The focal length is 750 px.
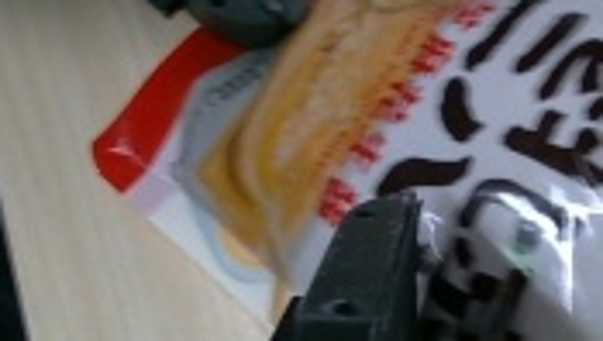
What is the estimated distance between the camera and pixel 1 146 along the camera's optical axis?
23.3 centimetres

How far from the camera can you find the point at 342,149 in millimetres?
126

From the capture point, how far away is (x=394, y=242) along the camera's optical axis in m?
0.084

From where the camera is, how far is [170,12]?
0.170 meters

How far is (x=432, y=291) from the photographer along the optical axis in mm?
91

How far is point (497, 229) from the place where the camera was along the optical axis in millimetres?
95

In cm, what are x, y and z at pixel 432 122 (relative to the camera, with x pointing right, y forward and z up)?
(2.1, 11.6, 0.8)

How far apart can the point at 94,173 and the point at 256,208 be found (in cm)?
7.2

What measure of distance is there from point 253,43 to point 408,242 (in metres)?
0.091

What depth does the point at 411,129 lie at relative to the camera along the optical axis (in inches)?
4.64

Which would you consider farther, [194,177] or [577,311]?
[194,177]

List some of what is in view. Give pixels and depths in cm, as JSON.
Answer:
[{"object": "pouch", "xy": [511, 146], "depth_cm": 10.6}]

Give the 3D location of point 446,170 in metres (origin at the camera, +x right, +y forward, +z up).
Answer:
(0.020, 0.099, 0.000)

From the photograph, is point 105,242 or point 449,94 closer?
point 449,94

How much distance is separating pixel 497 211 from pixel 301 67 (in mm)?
61

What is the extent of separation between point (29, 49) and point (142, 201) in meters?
0.090

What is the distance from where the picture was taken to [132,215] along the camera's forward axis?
7.28 inches

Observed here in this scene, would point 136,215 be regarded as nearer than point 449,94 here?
No
